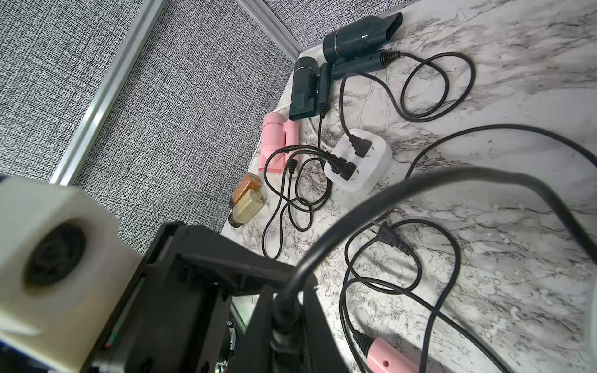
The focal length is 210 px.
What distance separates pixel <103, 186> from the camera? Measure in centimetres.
About 54.5 cm.
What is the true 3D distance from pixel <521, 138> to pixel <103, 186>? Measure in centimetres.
It's about 81.5 cm.
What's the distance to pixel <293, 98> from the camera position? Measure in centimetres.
I'd estimate 53.4 cm.
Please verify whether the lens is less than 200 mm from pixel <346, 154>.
no
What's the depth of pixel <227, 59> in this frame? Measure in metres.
0.673 m.
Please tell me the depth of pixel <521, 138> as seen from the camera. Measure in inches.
Roughly 9.3 in.
